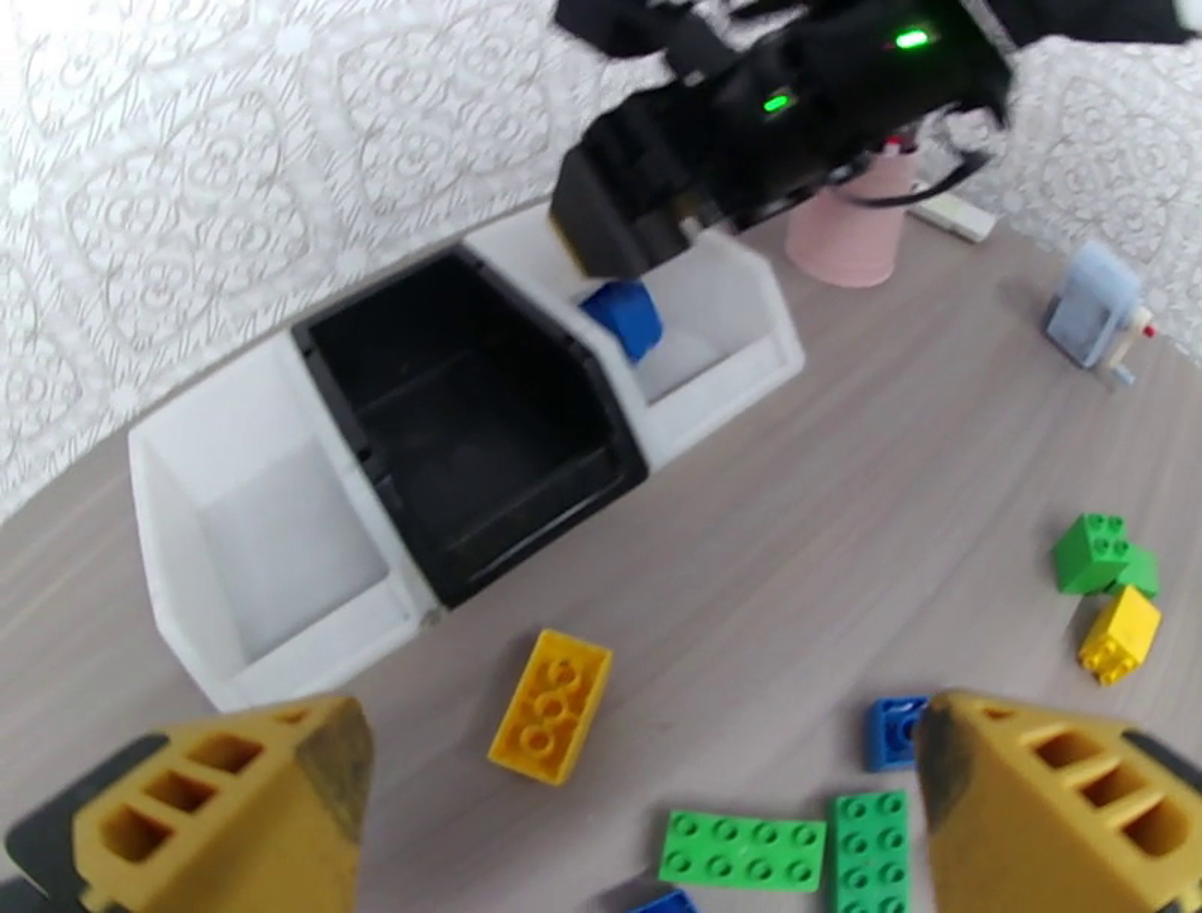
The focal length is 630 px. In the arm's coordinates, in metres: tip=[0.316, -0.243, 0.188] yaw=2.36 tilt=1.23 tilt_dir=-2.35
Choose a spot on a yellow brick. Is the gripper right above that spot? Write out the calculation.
Yellow brick: at (553, 708)
Spot straight below the gripper: (637, 842)
Error right in the picture ≈ -0.035 m
Error up in the picture ≈ 0.058 m
Picture right, in the arm's axes = (cos(yaw), sin(yaw)) = (cos(2.36), sin(2.36)) = (-0.710, 0.704)
Picture up, in the arm's axes = (-sin(yaw), cos(yaw)) = (-0.704, -0.710)
Move = error right · picture right + error up · picture up = -0.035 · (-0.710, 0.704) + 0.058 · (-0.704, -0.710) = (-0.016, -0.066) m
Target = tip + move = (0.316, -0.243) + (-0.016, -0.066) = (0.300, -0.309) m
Distance to move = √((-0.016)² + (-0.066)²) = 0.068 m
Lined up (within 0.02 m)? 0.068 ≥ 0.02, so no
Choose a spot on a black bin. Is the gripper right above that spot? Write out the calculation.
Black bin: at (486, 430)
Spot straight below the gripper: (637, 842)
Error right in the picture ≈ -0.088 m
Error up in the picture ≈ 0.225 m
Picture right, in the arm's axes = (cos(yaw), sin(yaw)) = (cos(2.36), sin(2.36)) = (-0.710, 0.704)
Picture up, in the arm's axes = (-sin(yaw), cos(yaw)) = (-0.704, -0.710)
Move = error right · picture right + error up · picture up = -0.088 · (-0.710, 0.704) + 0.225 · (-0.704, -0.710) = (-0.096, -0.222) m
Target = tip + move = (0.316, -0.243) + (-0.096, -0.222) = (0.220, -0.465) m
Distance to move = √((-0.096)² + (-0.222)²) = 0.242 m
Lined up (within 0.02 m)? 0.242 ≥ 0.02, so no
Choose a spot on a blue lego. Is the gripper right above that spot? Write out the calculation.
Blue lego: at (891, 721)
Spot straight below the gripper: (637, 842)
Error right in the picture ≈ 0.113 m
Error up in the picture ≈ 0.044 m
Picture right, in the arm's axes = (cos(yaw), sin(yaw)) = (cos(2.36), sin(2.36)) = (-0.710, 0.704)
Picture up, in the arm's axes = (-sin(yaw), cos(yaw)) = (-0.704, -0.710)
Move = error right · picture right + error up · picture up = 0.113 · (-0.710, 0.704) + 0.044 · (-0.704, -0.710) = (-0.111, 0.048) m
Target = tip + move = (0.316, -0.243) + (-0.111, 0.048) = (0.205, -0.195) m
Distance to move = √((-0.111)² + 0.048²) = 0.121 m
Lined up (within 0.02 m)? 0.121 ≥ 0.02, so no
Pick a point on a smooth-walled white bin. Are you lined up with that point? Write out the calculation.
Smooth-walled white bin: at (736, 308)
Spot straight below the gripper: (637, 842)
Error right in the picture ≈ 0.062 m
Error up in the picture ≈ 0.284 m
Picture right, in the arm's axes = (cos(yaw), sin(yaw)) = (cos(2.36), sin(2.36)) = (-0.710, 0.704)
Picture up, in the arm's axes = (-sin(yaw), cos(yaw)) = (-0.704, -0.710)
Move = error right · picture right + error up · picture up = 0.062 · (-0.710, 0.704) + 0.284 · (-0.704, -0.710) = (-0.244, -0.158) m
Target = tip + move = (0.316, -0.243) + (-0.244, -0.158) = (0.072, -0.401) m
Distance to move = √((-0.244)² + (-0.158)²) = 0.291 m
Lined up (within 0.02 m)? 0.291 ≥ 0.02, so no
